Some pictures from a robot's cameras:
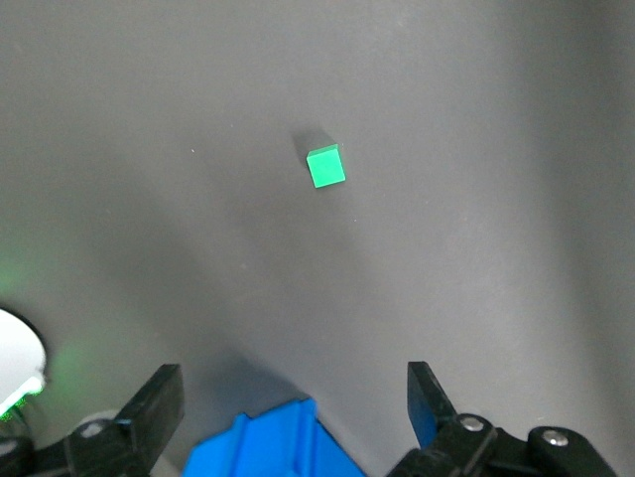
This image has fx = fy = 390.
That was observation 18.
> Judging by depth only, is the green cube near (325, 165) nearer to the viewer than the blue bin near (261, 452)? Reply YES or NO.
YES
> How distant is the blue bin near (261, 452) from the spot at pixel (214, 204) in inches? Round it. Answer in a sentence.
The distance is about 14 inches.
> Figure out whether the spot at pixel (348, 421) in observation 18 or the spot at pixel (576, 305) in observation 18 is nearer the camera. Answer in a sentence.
The spot at pixel (576, 305) in observation 18 is in front.
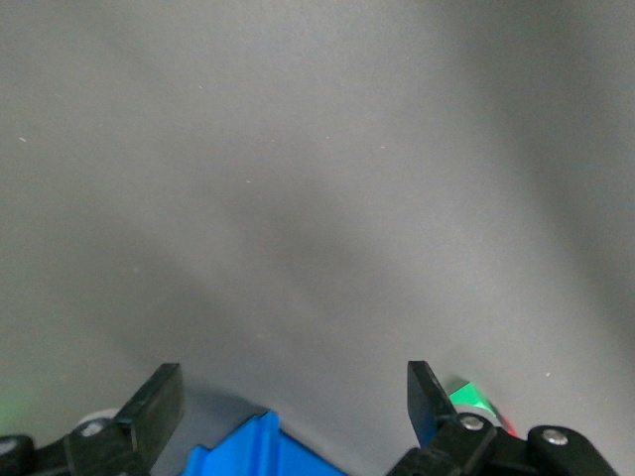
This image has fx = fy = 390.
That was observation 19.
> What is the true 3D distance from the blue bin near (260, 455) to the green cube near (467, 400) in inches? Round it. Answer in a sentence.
It comes to 10 inches.
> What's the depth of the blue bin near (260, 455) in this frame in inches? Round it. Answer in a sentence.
It's about 17 inches away.
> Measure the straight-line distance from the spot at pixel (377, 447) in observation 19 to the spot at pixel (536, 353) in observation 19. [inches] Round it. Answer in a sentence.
They're about 10 inches apart.
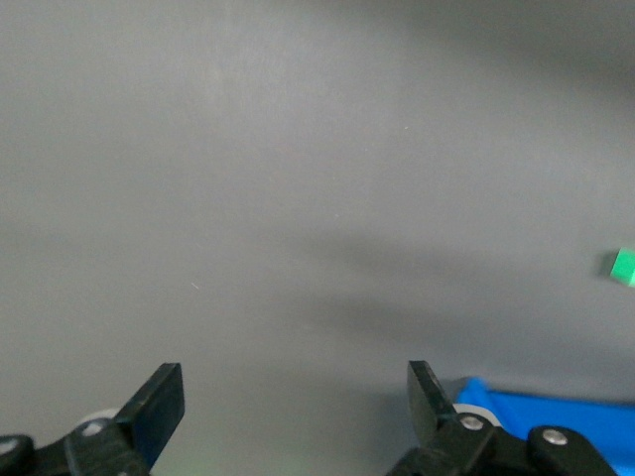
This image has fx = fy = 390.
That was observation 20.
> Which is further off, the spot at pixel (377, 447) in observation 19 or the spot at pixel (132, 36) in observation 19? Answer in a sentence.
The spot at pixel (377, 447) in observation 19 is farther.
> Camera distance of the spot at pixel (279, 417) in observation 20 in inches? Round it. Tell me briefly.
22 inches, roughly.
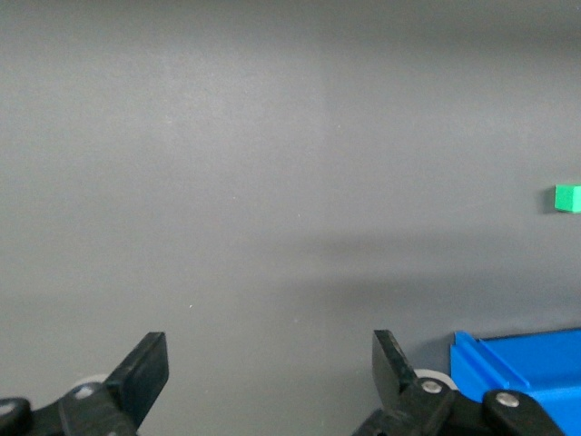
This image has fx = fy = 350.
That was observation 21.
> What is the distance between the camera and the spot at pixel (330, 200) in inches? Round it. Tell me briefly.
Approximately 20 inches.
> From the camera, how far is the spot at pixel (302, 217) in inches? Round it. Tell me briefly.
Roughly 20 inches.
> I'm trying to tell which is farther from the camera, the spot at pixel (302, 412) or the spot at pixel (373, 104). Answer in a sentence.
That's the spot at pixel (302, 412).
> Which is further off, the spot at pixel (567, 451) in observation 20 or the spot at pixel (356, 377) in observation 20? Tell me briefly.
Farther: the spot at pixel (356, 377) in observation 20
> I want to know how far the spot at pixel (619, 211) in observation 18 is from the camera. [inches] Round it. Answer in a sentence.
The depth is 18 inches.
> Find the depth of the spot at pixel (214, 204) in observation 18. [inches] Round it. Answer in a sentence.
The camera is 19 inches from the spot at pixel (214, 204) in observation 18.
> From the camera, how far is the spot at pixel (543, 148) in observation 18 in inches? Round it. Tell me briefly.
Roughly 17 inches.
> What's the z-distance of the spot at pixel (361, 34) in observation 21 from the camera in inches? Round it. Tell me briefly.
Maybe 18 inches.
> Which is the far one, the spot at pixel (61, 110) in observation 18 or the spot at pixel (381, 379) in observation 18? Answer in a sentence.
The spot at pixel (381, 379) in observation 18 is farther.
